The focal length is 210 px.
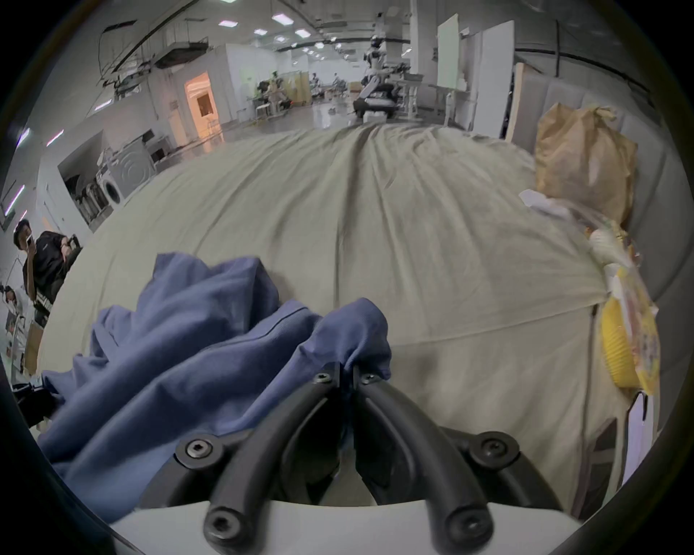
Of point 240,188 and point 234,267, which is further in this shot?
point 240,188

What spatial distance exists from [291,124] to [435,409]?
14.751 ft

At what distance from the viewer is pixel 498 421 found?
10.3 centimetres

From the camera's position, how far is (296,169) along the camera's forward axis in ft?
1.156

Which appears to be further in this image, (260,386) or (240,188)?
(240,188)

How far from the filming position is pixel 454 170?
328mm

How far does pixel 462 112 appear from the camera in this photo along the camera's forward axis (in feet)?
7.545

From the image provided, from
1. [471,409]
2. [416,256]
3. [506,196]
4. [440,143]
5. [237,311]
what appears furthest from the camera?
[440,143]

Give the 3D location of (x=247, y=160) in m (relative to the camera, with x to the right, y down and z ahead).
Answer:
(-0.261, -0.308, 0.441)

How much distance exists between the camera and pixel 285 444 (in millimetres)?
49

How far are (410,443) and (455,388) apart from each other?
0.104m

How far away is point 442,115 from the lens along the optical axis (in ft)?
10.398

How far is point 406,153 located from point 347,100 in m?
5.826

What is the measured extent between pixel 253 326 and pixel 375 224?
17.1cm

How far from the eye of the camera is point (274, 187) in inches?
12.32

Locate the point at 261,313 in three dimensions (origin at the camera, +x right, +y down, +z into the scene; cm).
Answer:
(-7.2, 3.0, 16.1)

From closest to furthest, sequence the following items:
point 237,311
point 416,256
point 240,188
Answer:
point 237,311 < point 416,256 < point 240,188

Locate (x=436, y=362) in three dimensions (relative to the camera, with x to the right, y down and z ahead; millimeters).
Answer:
(68, 65, 140)

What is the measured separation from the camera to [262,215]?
26.4 centimetres

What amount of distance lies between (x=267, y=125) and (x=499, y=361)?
16.736 feet

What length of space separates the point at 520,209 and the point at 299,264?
0.355m

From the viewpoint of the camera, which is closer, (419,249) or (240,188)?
(419,249)

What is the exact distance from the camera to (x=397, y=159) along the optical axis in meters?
0.355
